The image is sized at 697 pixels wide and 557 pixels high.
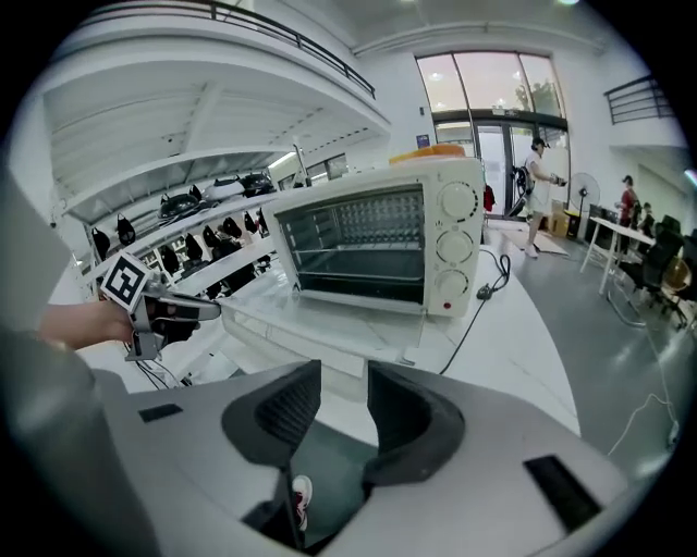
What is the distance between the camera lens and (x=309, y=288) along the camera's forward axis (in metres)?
0.44

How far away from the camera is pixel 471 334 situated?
24.3 cm

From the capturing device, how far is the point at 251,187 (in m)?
1.13

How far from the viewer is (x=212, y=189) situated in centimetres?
93.9

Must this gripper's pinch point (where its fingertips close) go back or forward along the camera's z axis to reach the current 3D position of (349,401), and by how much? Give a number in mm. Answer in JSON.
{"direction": "forward", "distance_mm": 99}

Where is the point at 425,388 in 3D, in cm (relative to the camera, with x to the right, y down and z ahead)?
(3.6, 5.0, 6.3)

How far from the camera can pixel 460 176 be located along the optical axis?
0.16 m

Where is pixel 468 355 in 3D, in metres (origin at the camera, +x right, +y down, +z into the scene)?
(0.195, 0.118, 0.212)

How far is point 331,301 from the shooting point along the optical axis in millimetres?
426

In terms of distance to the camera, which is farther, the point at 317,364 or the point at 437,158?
the point at 437,158

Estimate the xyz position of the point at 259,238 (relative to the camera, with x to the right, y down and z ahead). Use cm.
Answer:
(-106.7, -52.4, 185.9)

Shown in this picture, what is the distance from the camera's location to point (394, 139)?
3.17 m

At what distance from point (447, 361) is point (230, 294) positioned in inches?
77.51

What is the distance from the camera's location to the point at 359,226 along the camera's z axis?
528mm

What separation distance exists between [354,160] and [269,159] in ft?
11.20

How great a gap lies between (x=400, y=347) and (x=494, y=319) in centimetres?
20.0

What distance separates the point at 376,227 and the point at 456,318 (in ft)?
1.15

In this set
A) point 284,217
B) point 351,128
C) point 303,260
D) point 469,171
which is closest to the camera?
point 469,171

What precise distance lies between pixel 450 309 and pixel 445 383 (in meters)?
0.23

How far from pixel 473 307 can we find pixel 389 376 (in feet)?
1.06

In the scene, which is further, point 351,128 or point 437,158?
point 351,128

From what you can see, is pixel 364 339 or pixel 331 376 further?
pixel 364 339

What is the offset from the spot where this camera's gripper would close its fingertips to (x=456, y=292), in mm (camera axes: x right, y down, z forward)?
(185, -35, 129)

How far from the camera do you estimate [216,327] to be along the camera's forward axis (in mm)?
1140

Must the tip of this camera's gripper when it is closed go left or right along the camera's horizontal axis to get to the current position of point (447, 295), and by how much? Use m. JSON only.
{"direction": "right", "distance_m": 0.175}

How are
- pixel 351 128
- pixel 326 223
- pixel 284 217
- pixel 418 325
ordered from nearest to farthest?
pixel 418 325, pixel 284 217, pixel 326 223, pixel 351 128

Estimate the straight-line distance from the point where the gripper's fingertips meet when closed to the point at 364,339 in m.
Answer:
0.20
